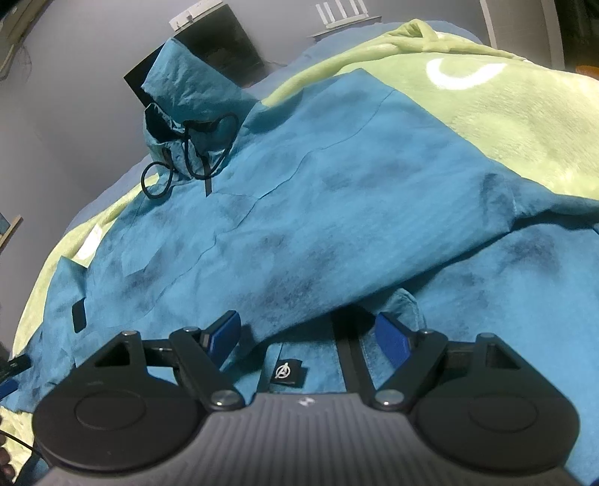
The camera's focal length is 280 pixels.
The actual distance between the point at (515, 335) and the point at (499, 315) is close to 1.4 centimetres.
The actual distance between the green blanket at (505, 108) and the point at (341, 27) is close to 193.8 centimetres.
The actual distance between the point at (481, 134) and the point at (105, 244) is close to 60.6 centimetres.
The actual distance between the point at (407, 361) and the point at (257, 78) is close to 210.8 centimetres.
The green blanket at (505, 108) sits 19.8 centimetres from the camera.
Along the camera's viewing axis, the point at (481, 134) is 21.0 centimetres out.
